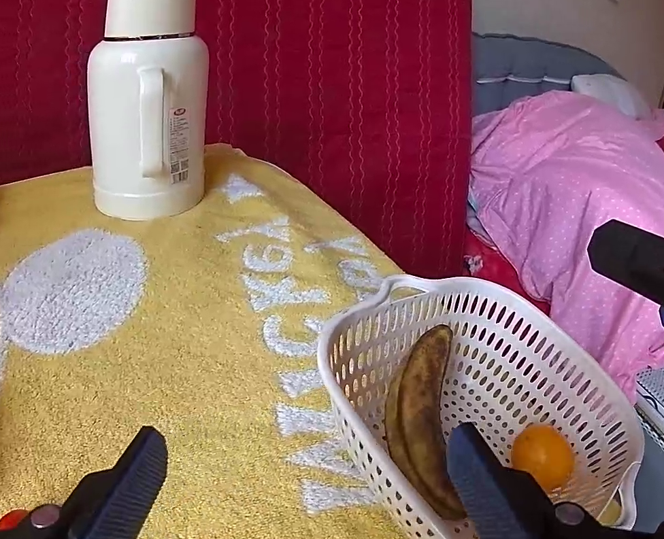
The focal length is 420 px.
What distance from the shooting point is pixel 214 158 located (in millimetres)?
509

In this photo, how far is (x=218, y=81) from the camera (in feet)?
2.496

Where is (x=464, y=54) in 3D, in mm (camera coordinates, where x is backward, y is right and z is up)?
(-1013, 369, 602)

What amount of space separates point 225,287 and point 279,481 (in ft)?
0.540

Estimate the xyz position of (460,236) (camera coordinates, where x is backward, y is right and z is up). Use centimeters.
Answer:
(-118.9, 37.6, 10.1)

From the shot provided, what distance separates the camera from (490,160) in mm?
1244

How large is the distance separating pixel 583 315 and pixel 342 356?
3.012 feet

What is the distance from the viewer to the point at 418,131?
3.300 ft

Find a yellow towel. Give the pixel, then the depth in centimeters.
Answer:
(189, 344), 26.6 centimeters

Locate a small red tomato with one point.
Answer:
(12, 519)

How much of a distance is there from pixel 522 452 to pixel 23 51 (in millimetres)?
913

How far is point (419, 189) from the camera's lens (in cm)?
105.8

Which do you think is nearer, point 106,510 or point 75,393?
point 106,510

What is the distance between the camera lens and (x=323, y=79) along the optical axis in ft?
2.820

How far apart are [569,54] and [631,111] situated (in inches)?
15.40

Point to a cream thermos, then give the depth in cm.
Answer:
(148, 100), 29.7 cm

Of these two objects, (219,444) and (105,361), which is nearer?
(219,444)

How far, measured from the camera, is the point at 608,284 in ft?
2.783

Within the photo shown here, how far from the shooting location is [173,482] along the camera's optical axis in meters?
0.185

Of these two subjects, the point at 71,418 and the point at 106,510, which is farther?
the point at 71,418
